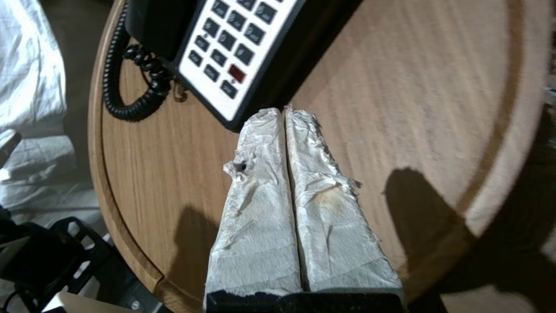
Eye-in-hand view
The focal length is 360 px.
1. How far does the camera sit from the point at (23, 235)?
49.8 cm.
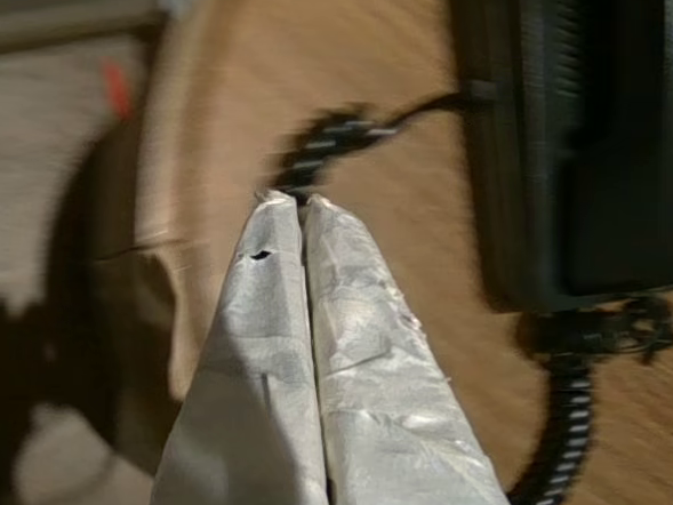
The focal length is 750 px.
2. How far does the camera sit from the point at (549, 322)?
29.9 cm.
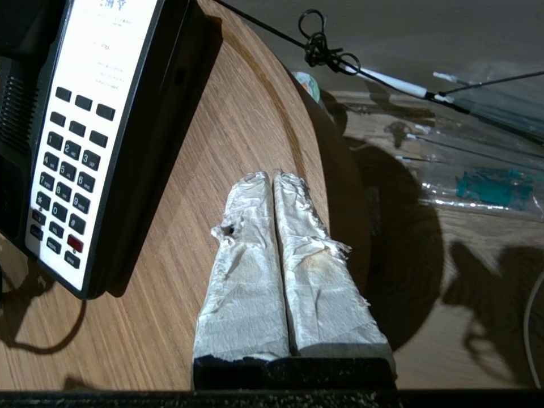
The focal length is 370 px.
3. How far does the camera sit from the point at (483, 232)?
70.3 cm.
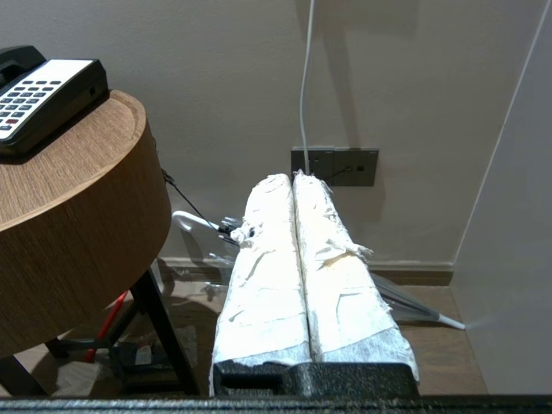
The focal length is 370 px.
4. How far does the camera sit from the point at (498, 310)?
73.8 cm.
